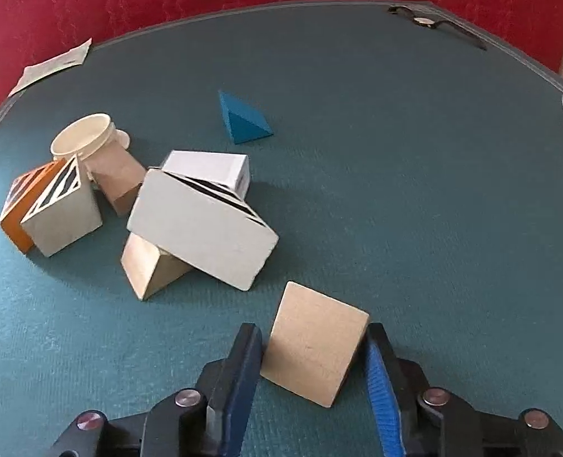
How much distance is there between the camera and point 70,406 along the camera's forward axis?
4.42 inches

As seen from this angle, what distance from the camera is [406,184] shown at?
0.605 feet

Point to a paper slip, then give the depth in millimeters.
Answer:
(52, 64), 426 millimeters

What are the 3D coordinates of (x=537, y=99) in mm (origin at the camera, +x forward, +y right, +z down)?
(263, 257, -138)

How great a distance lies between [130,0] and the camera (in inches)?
18.01

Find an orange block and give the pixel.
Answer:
[21,209]

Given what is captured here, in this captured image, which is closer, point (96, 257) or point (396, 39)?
point (96, 257)

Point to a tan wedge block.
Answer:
(314, 345)

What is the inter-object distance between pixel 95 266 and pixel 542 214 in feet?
0.833

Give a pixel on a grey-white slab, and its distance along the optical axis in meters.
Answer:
(202, 231), 0.135 meters

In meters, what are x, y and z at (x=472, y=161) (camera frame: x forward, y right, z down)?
(0.197, 0.122, -0.045)

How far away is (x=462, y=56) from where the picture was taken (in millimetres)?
328

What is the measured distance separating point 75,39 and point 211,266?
0.600 m

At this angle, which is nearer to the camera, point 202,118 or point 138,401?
point 138,401

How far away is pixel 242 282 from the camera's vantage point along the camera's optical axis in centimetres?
14.3

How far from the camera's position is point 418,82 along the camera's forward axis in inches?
10.80

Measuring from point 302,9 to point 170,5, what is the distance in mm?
230

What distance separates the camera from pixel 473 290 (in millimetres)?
136

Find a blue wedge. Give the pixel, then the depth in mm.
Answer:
(244,120), 207 mm

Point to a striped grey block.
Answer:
(63, 209)

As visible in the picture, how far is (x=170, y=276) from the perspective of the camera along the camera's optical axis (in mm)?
148

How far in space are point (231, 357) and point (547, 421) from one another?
0.086m

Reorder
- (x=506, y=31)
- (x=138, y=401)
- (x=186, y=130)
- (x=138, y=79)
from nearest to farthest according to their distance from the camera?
1. (x=138, y=401)
2. (x=186, y=130)
3. (x=138, y=79)
4. (x=506, y=31)
